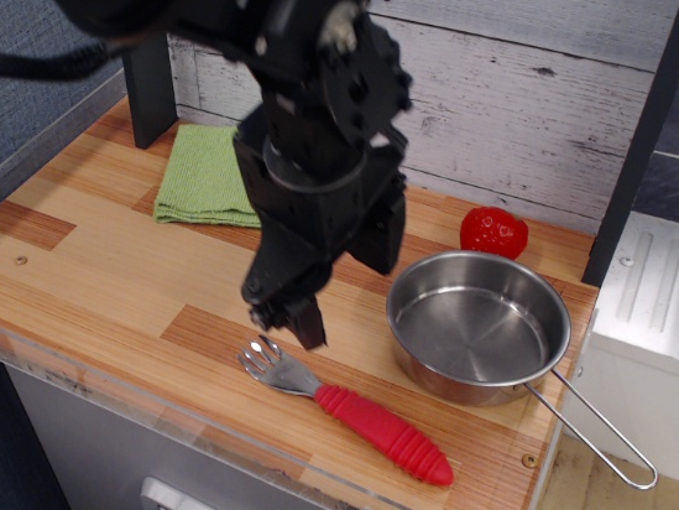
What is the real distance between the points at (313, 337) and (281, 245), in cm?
5.2
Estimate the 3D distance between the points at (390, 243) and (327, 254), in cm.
3.9
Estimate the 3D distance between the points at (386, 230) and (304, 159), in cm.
8.8
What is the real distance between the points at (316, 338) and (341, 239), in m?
0.056
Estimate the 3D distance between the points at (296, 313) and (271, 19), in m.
0.147
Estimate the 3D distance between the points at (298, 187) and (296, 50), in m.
0.072
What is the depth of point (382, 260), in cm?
37.9
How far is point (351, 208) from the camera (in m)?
0.318
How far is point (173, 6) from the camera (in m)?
0.169
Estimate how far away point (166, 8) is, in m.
0.168
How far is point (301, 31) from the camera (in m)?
0.216
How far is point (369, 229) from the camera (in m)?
0.369
